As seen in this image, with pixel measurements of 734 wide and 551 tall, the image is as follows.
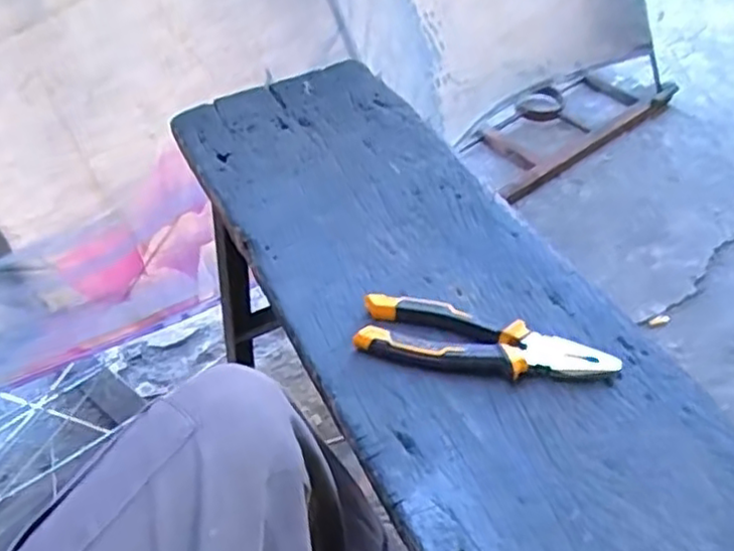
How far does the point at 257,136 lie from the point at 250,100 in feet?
0.24

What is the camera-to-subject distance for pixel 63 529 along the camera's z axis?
0.38 m

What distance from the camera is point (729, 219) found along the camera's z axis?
1.22m

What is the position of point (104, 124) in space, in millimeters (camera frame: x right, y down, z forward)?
(-368, -211, 961)

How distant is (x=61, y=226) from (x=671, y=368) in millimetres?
806

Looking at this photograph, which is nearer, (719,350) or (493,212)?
(493,212)

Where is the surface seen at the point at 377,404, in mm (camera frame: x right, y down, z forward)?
(7, 98, 528)

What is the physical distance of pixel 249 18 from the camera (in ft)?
3.33

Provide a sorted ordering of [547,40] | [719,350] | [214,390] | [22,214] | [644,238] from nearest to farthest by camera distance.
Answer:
[214,390] < [22,214] < [719,350] < [644,238] < [547,40]

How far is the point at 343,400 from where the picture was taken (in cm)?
53.3

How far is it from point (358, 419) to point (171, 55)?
26.93 inches

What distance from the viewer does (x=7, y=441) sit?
944 millimetres

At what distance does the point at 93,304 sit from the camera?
101.0cm

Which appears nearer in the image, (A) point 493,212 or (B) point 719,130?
(A) point 493,212

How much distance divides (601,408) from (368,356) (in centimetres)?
17.9

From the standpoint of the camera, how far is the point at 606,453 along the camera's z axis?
49.9cm

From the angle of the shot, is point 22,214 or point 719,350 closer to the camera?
point 22,214

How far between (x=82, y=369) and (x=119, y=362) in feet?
0.21

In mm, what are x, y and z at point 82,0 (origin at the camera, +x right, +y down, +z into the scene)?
(-366, -353, 884)

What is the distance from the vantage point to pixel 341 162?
2.408ft

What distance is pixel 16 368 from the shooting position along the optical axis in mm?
941

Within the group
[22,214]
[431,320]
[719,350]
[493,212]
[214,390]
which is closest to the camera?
[214,390]

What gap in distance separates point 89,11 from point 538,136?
2.814 ft
